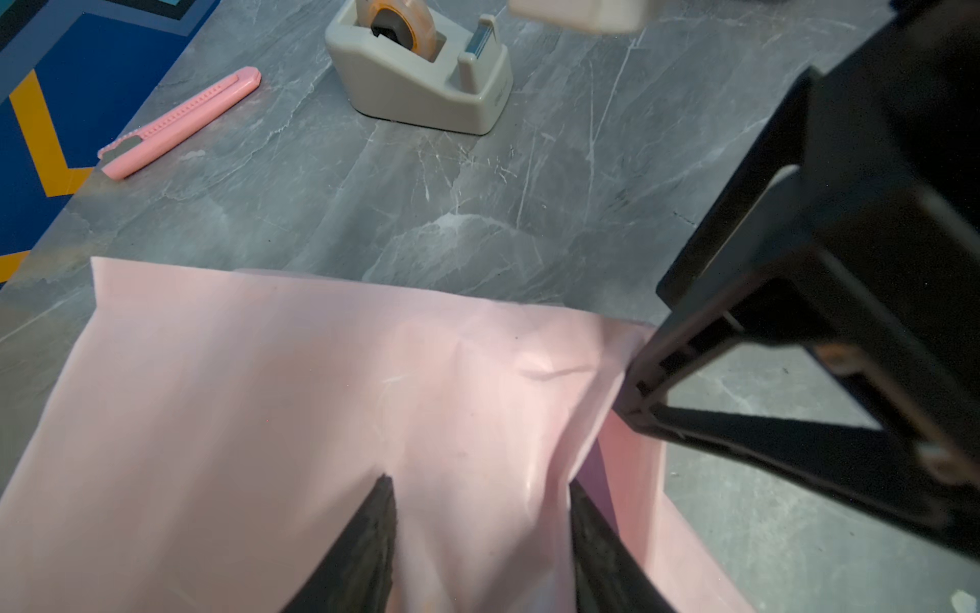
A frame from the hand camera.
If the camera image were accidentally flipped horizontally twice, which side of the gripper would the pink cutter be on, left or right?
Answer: left
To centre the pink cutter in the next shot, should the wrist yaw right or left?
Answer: left
